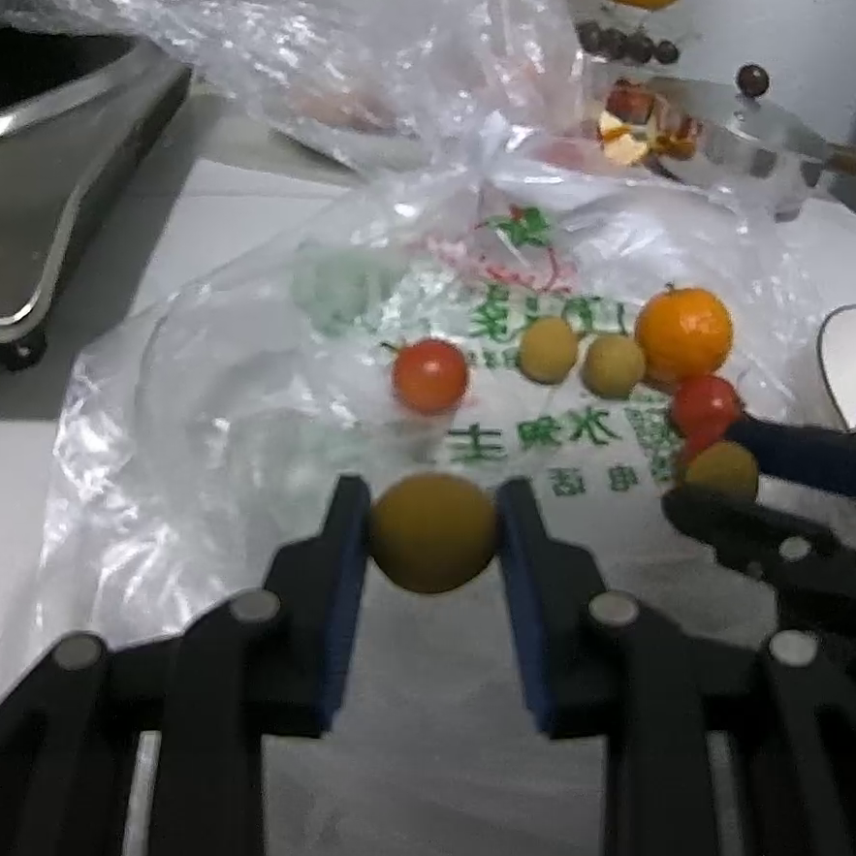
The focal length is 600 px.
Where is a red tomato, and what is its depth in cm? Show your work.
Pixel: (430, 376)
Edge pixels: (430, 338), (430, 414)
Span in the image = 414 - 338 = 76 px
Physical span ≈ 2.7 cm
Distance = focal length × physical span / span in the image = 600 × 2.7 / 76 = 21.3 cm
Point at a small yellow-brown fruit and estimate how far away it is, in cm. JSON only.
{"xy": [430, 525], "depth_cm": 10.5}
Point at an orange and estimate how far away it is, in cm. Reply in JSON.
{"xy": [683, 332], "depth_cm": 22.4}
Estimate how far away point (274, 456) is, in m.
0.20
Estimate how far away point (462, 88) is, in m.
0.31
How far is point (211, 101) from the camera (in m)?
0.48
